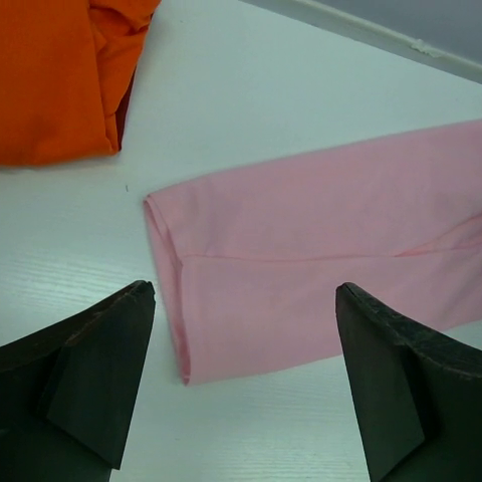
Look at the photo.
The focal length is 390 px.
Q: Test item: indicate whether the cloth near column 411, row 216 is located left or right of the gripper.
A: right
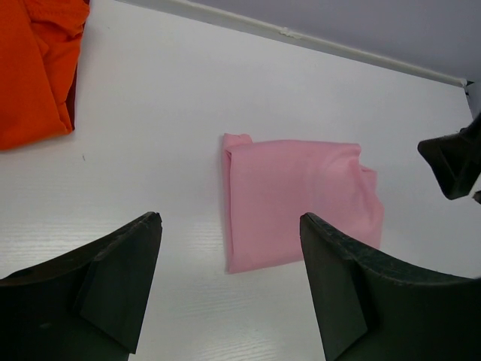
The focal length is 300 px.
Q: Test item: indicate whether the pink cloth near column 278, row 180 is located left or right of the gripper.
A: right
